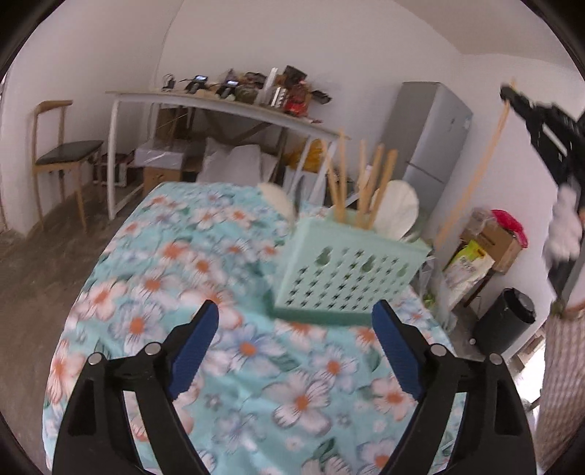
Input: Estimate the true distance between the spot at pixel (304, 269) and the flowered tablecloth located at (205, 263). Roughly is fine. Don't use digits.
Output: Thirteen centimetres
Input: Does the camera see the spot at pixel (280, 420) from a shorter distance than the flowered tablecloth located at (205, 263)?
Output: Yes
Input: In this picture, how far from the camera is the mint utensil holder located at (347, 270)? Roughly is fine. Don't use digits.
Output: Twenty-four centimetres
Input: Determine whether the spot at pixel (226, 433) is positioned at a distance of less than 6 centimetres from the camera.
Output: No
